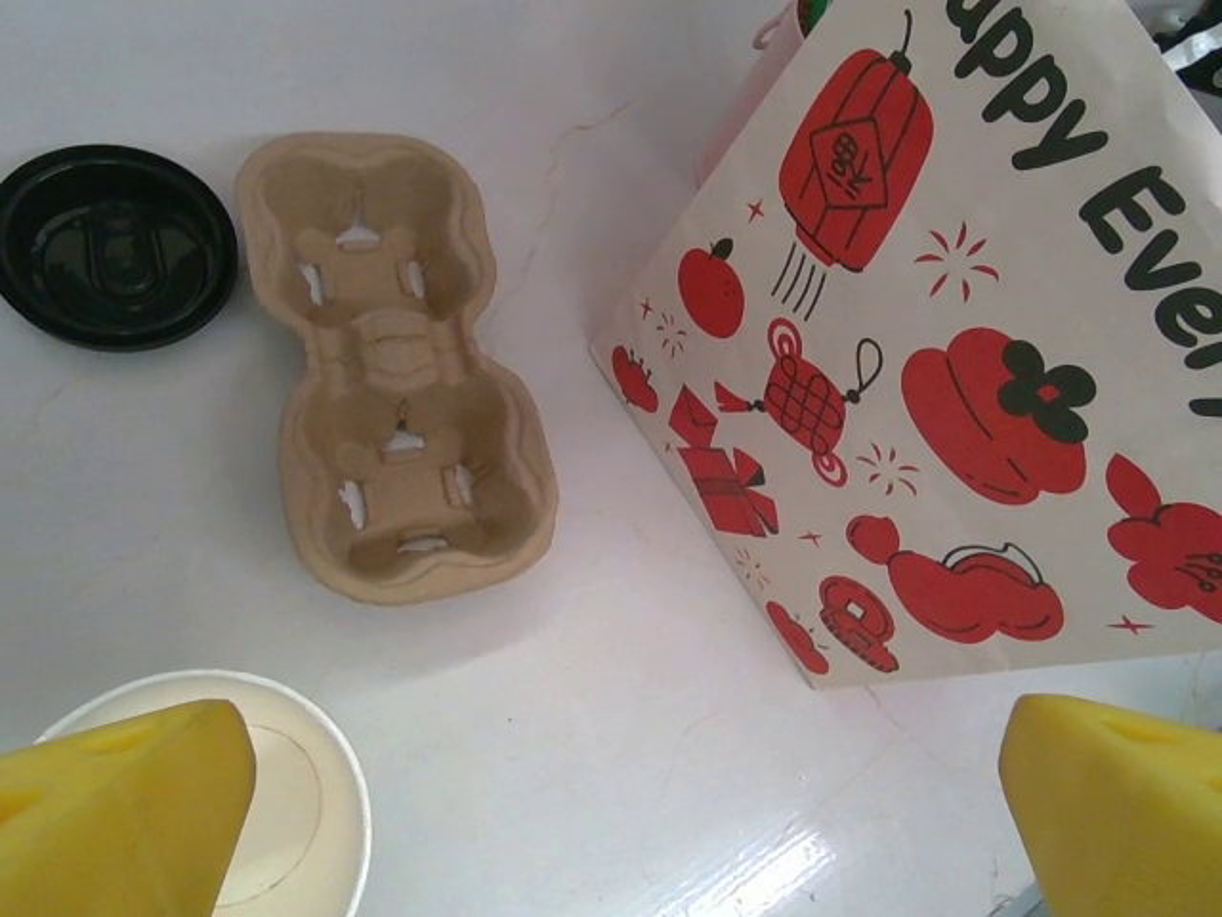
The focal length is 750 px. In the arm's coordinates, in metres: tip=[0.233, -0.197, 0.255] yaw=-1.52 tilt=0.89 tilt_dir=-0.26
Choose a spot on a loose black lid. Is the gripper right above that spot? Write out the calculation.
Loose black lid: at (115, 247)
Going straight down, the gripper lands at: (416, 757)
Offset right in the image: about -0.147 m
Offset up in the image: about 0.204 m
Image right, in the arm's axes = (cos(yaw), sin(yaw)) = (cos(-1.52), sin(-1.52)) = (0.051, -0.999)
Image up, in the arm's axes = (-sin(yaw), cos(yaw)) = (0.999, 0.051)
Move = offset right * image right + offset up * image up = -0.147 * (0.051, -0.999) + 0.204 * (0.999, 0.051) = (0.196, 0.157) m
Goal = tip + move = (0.233, -0.197) + (0.196, 0.157) = (0.429, -0.040) m
Length of the move = sqrt(0.196^2 + 0.157^2) = 0.251 m
Lined up (within 0.02 m)? 0.251 >= 0.02, so no
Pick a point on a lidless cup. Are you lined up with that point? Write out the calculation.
Lidless cup: at (289, 805)
Going straight down, the gripper lands at: (416, 757)
Offset right in the image: about -0.046 m
Offset up in the image: about -0.017 m
Image right, in the arm's axes = (cos(yaw), sin(yaw)) = (cos(-1.52), sin(-1.52)) = (0.051, -0.999)
Image up, in the arm's axes = (-sin(yaw), cos(yaw)) = (0.999, 0.051)
Move = offset right * image right + offset up * image up = -0.046 * (0.051, -0.999) + (-0.017) * (0.999, 0.051) = (-0.019, 0.045) m
Goal = tip + move = (0.233, -0.197) + (-0.019, 0.045) = (0.214, -0.152) m
Length of the move = sqrt((-0.019)^2 + 0.045^2) = 0.049 m
Lined up (within 0.02 m)? 0.049 >= 0.02, so no
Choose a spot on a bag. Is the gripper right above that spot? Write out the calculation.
Bag: at (955, 325)
Going straight down, the gripper lands at: (416, 757)
Offset right in the image: about 0.125 m
Offset up in the image: about 0.116 m
Image right, in the arm's axes = (cos(yaw), sin(yaw)) = (cos(-1.52), sin(-1.52)) = (0.051, -0.999)
Image up, in the arm's axes = (-sin(yaw), cos(yaw)) = (0.999, 0.051)
Move = offset right * image right + offset up * image up = 0.125 * (0.051, -0.999) + 0.116 * (0.999, 0.051) = (0.122, -0.119) m
Goal = tip + move = (0.233, -0.197) + (0.122, -0.119) = (0.355, -0.316) m
Length of the move = sqrt(0.122^2 + (-0.119)^2) = 0.170 m
Lined up (within 0.02 m)? 0.170 >= 0.02, so no
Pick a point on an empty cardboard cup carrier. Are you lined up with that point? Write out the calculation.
Empty cardboard cup carrier: at (392, 365)
Going straight down, the gripper lands at: (416, 757)
Offset right in the image: about -0.028 m
Offset up in the image: about 0.150 m
Image right, in the arm's axes = (cos(yaw), sin(yaw)) = (cos(-1.52), sin(-1.52)) = (0.051, -0.999)
Image up, in the arm's axes = (-sin(yaw), cos(yaw)) = (0.999, 0.051)
Move = offset right * image right + offset up * image up = -0.028 * (0.051, -0.999) + 0.150 * (0.999, 0.051) = (0.148, 0.036) m
Goal = tip + move = (0.233, -0.197) + (0.148, 0.036) = (0.381, -0.161) m
Length of the move = sqrt(0.148^2 + 0.036^2) = 0.152 m
Lined up (within 0.02 m)? 0.152 >= 0.02, so no
